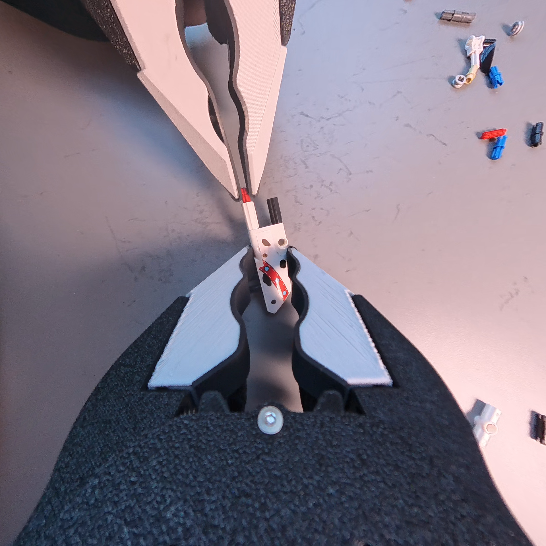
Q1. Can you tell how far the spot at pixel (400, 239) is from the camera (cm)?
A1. Somewhere near 15.6 centimetres.

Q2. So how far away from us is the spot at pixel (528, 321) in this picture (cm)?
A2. 14.9 centimetres from the camera.

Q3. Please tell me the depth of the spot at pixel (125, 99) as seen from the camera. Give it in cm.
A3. 16.9 centimetres from the camera.

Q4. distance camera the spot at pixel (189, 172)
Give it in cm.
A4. Somewhere near 16.2 centimetres.

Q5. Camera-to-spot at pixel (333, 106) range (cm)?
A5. Roughly 16.8 centimetres.

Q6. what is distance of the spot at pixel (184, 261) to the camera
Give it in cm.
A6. About 15.5 centimetres from the camera.

